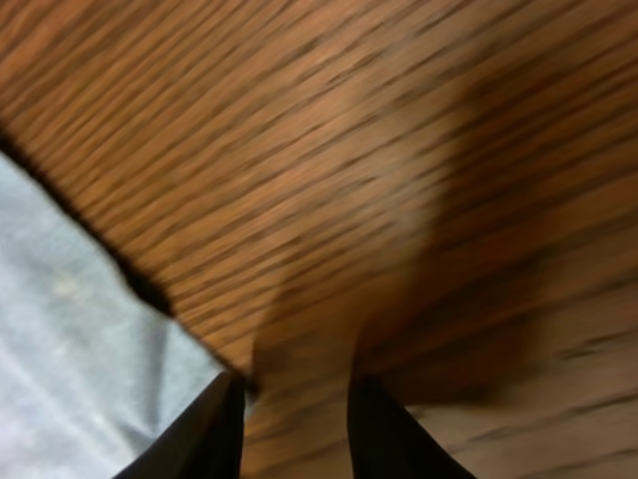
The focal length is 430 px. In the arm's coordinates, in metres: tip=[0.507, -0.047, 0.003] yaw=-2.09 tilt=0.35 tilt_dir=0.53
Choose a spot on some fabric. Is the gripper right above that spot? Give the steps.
Fabric: at (36, 374)
Going straight down, the gripper lands at: (303, 376)
Gap right in the picture ≈ -0.089 m
Gap up in the picture ≈ -0.019 m
Picture right, in the arm's axes = (cos(yaw), sin(yaw)) = (cos(-2.09), sin(-2.09)) = (-0.496, -0.868)
Picture up, in the arm's axes = (-sin(yaw), cos(yaw)) = (0.868, -0.496)
Move = gap right · picture right + gap up · picture up = -0.089 · (-0.496, -0.868) + (-0.019) · (0.868, -0.496) = (0.028, 0.087) m
Goal = tip + move = (0.507, -0.047) + (0.028, 0.087) = (0.535, 0.040) m
Length of the move = √(0.028² + 0.087²) = 0.091 m
Lined up (within 0.02 m)? 0.091 ≥ 0.02, so no
